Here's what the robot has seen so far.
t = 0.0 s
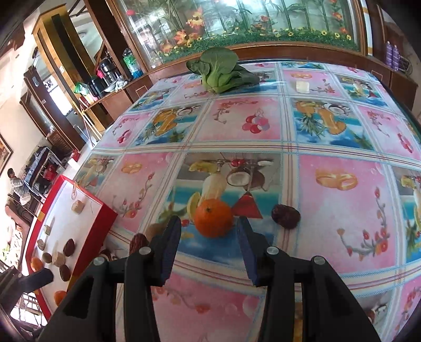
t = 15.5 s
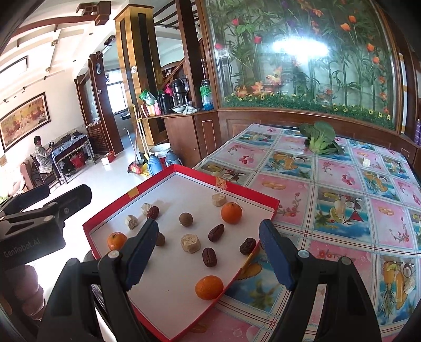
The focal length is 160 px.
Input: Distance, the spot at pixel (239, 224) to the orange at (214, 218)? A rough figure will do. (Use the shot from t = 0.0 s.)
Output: My estimate is 2 centimetres.
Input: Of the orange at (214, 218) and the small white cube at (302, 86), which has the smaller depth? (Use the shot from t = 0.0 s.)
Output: The nearer one is the orange.
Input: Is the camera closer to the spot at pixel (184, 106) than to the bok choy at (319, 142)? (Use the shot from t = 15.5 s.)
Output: no
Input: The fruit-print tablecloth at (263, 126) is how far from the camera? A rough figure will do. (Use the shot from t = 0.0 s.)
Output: That's 21 centimetres.
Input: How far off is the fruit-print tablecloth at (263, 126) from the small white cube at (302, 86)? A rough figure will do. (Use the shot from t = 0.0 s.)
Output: My estimate is 14 centimetres.
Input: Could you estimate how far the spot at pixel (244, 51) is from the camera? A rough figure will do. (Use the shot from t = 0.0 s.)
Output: Its depth is about 83 centimetres.
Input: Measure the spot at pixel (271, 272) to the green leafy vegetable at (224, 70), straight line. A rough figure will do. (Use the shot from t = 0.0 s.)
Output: Roughly 33 centimetres.
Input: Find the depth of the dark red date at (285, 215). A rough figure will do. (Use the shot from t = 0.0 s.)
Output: 12 centimetres or so.
